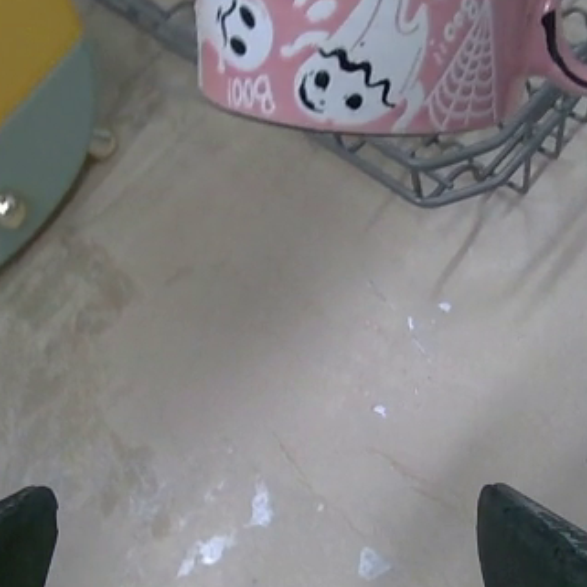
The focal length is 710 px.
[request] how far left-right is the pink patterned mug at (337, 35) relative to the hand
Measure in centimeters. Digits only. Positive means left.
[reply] -1.6
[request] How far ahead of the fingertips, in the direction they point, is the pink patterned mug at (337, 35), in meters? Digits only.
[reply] 0.080
